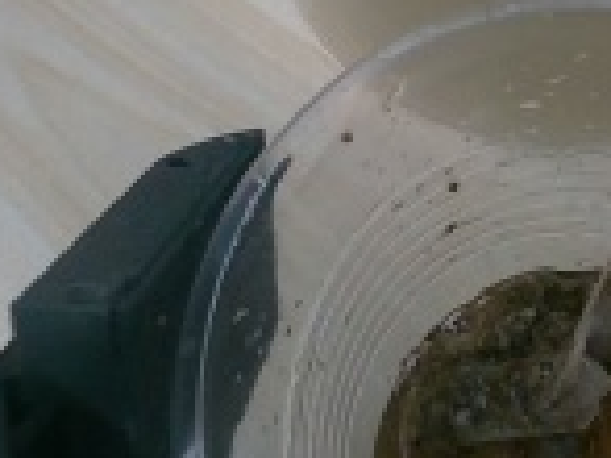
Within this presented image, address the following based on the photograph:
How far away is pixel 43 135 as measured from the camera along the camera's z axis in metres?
0.204

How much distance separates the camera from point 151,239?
0.079 metres

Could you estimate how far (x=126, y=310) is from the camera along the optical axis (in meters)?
0.072

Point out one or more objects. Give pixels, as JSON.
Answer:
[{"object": "used tea bag", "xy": [525, 376]}]

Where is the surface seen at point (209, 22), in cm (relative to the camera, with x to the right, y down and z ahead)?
(-2.1, -4.7, 20.9)

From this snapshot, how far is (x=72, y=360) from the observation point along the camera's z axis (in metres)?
0.072

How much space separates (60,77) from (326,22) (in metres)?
0.062

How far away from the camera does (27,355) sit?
73mm

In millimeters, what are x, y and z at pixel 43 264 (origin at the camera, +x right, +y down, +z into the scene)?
(-49, 6, 191)

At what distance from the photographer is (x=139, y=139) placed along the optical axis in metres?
0.199

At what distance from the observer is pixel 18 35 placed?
0.217 m

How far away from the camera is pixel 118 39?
0.694 ft
